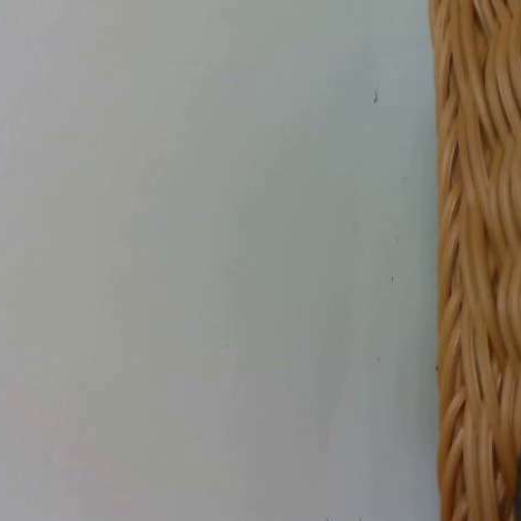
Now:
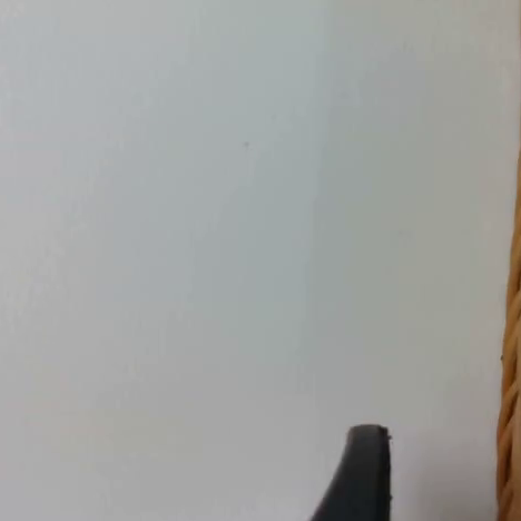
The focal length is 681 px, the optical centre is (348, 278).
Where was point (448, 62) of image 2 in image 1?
out of view
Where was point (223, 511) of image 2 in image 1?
out of view
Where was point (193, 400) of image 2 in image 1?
out of view
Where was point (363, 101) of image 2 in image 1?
out of view
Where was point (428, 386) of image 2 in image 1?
out of view
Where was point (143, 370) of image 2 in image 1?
out of view
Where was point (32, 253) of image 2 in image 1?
out of view
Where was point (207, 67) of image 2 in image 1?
out of view
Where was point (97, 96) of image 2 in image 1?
out of view
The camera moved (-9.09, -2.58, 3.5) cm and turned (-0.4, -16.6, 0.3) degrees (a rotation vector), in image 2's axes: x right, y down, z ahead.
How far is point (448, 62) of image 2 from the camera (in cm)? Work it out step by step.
In image 1: out of view, so can't triangulate
Estimated depth ≈ 20.0 cm
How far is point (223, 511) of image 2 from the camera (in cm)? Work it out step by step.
In image 1: out of view, so can't triangulate
Estimated depth ≈ 17.3 cm
